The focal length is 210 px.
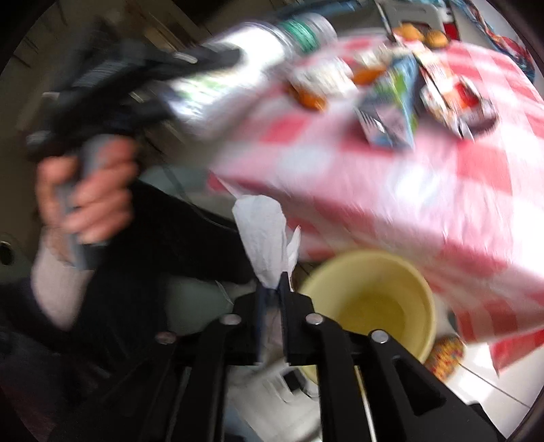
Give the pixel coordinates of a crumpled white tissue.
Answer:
(265, 231)

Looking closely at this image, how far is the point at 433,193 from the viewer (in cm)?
11.2

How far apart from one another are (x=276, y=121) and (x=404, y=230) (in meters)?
0.218

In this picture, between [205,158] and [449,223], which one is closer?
[449,223]

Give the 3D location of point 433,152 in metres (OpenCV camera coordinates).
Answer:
(0.132, -0.062, 0.124)

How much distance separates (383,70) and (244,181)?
0.759ft

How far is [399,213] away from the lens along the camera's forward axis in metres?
0.122

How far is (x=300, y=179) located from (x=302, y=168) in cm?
1.4

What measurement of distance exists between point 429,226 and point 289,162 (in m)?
0.143

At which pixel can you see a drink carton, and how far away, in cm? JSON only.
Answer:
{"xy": [391, 112], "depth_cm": 11.5}

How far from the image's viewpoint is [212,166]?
0.920 feet

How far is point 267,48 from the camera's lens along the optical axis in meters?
0.097

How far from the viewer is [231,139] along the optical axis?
0.292m

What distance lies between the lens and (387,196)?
0.435ft

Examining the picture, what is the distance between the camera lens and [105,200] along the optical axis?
11.7 centimetres

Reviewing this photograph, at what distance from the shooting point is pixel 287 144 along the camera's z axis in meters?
0.219

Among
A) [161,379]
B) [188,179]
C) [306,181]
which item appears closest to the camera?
[161,379]

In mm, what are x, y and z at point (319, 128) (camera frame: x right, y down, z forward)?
(52, -109, 207)

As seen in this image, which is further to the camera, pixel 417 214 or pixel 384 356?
pixel 417 214
